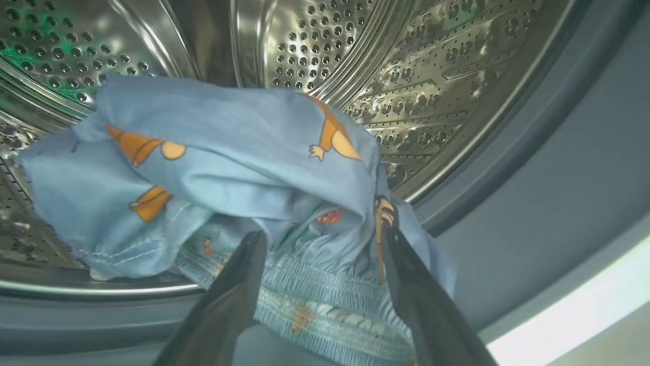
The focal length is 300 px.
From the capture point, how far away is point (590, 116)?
0.116m

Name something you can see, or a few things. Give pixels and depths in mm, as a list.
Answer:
- blue printed clothes (217,172): 100 mm
- steel drum (319,31): 379 mm

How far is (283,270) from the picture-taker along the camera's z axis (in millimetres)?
139

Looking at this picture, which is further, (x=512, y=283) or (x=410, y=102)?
(x=410, y=102)

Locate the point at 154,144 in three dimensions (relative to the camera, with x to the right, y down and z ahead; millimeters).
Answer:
(-57, -13, 99)

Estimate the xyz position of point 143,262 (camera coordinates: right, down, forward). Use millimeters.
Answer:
(-78, 34, 125)

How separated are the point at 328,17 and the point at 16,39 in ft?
1.065

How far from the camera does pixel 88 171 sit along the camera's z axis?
0.106 meters

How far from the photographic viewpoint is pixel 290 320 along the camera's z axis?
137 mm

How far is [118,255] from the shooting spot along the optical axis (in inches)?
4.72

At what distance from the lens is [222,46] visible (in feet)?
1.099

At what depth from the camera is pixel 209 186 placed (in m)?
0.101

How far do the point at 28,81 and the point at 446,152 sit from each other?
41.3 centimetres

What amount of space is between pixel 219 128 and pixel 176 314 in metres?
0.100

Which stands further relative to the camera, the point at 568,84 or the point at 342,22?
the point at 342,22

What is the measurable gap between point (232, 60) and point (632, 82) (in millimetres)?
345

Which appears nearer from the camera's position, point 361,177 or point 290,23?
point 361,177

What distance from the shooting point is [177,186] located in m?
0.101
